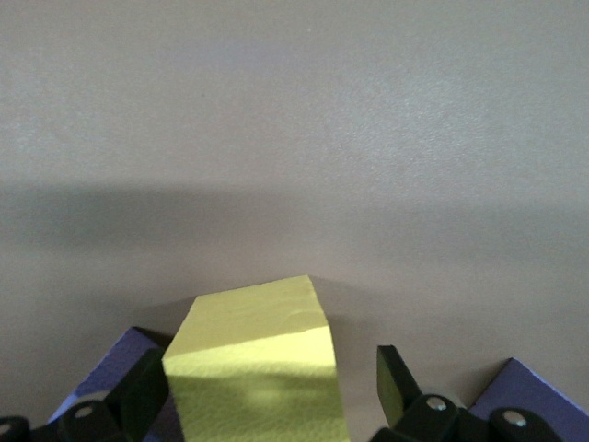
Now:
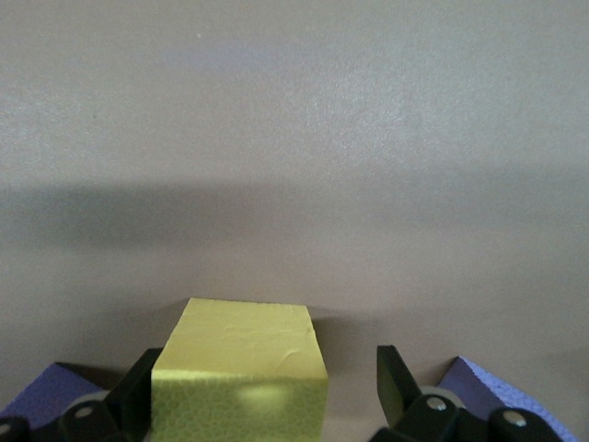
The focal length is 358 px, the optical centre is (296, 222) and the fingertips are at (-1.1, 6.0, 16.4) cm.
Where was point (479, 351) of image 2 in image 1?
[533, 354]
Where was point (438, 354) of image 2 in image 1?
[491, 354]
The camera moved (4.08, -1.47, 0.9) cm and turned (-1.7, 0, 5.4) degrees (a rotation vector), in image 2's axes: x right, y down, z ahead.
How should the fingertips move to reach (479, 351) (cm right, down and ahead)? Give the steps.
Match in image 1: (533, 354)
Lens distortion: small
With the camera's turn undone = (533, 354) rotated by (1.7, 0, -5.4) degrees = (542, 320)
Disparity in x = 542 - 479 = 63 px
Pixels from centre = 542 - 296 = 246 px
Depth = (focal length · move right - pixels from centre · move ahead) / disparity = (358 · 4.08 - 246 · 0.9) / 63 = (1460.64 - 221.4) / 63 = 1239.24 / 63 = 19.7 cm
Right of the camera ≈ 10.2 cm
Down from the camera ≈ 7.2 cm
Offset = (right, down, depth) - fingertips = (10.2, 7.2, 19.7) - (-1.1, 6.0, 16.4) = (11.3, 1.2, 3.3) cm
Between the fingers? no
